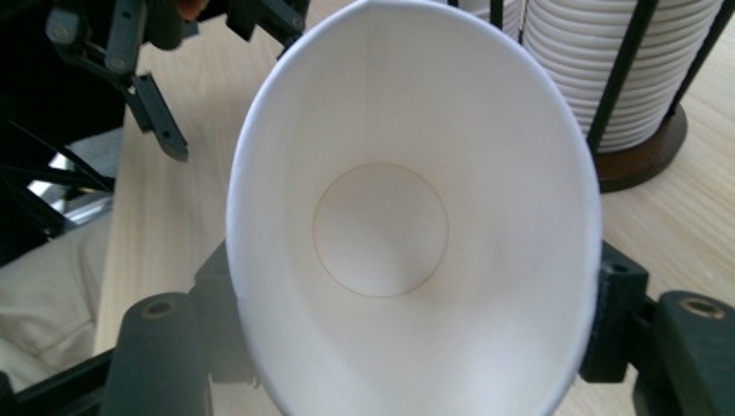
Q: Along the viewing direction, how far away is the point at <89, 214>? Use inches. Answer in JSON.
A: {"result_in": 50.8}
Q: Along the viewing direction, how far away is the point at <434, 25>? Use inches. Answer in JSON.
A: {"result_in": 3.0}
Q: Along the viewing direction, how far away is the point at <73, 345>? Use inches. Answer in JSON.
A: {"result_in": 11.2}
